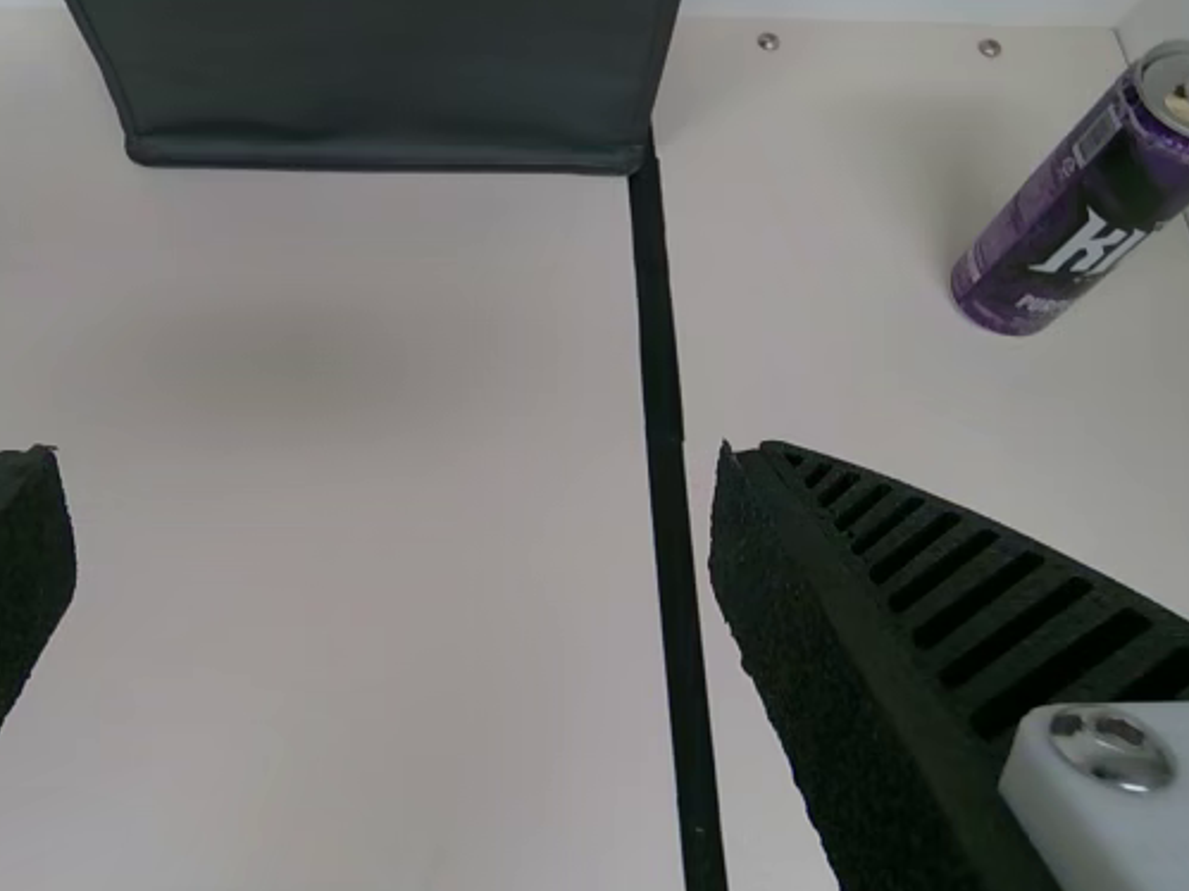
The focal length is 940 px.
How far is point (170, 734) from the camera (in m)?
0.408
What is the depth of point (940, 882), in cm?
6.3
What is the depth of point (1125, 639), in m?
0.077
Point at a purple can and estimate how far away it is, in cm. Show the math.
Pixel: (1137, 160)
Edges: (1058, 146), (1147, 236)
Apparent span = sqrt((1147 - 1058)**2 + (236 - 146)**2) = 127 px
Physical span ~ 5.4 cm
Distance = focal length * physical span / apparent span = 940 * 5.4 / 127 = 40.0 cm
